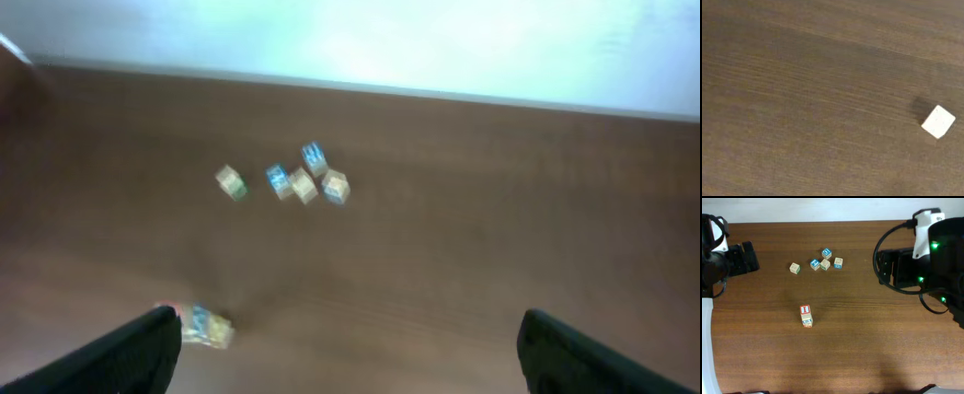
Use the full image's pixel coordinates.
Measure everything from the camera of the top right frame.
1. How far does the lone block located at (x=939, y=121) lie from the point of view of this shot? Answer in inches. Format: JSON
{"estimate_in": 17.5}
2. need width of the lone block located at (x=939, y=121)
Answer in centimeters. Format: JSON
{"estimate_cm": 3.3}
